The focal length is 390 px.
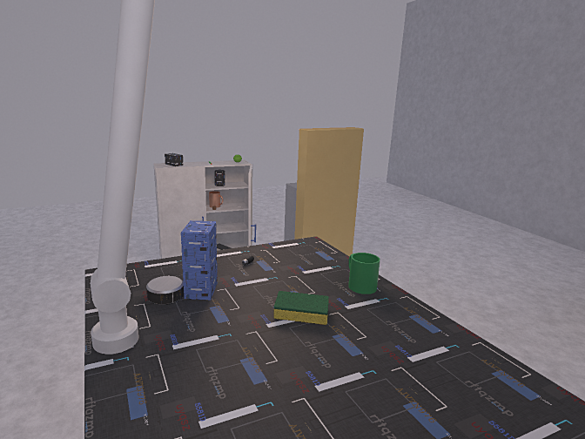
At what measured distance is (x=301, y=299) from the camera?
2.798 feet

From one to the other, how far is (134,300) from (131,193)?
13.09 inches

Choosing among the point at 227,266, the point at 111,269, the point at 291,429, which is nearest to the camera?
the point at 291,429

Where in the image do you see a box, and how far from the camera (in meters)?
(199, 260), 0.853 meters

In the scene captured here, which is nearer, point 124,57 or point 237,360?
point 124,57

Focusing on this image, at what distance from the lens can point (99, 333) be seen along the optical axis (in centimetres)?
67.9

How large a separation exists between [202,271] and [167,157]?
6.254 ft

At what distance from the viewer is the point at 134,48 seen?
0.574m

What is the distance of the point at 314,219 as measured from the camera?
8.094 feet

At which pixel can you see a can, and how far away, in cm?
(164, 290), 84.4 cm

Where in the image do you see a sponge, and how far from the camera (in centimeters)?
[301,307], 81.8 centimeters

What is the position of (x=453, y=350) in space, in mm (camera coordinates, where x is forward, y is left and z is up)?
(761, -300, -246)

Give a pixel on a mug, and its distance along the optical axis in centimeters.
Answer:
[363, 273], 93.8 centimeters

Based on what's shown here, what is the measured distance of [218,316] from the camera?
820 mm

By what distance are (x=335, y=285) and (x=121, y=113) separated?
25.26 inches

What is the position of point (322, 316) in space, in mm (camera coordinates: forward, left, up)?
(809, -61, -200)

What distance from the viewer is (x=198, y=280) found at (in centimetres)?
86.9

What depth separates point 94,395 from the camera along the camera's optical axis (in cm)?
58.3

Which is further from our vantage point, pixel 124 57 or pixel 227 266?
pixel 227 266

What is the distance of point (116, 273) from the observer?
0.654 metres

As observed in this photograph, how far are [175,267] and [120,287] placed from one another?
38.4cm
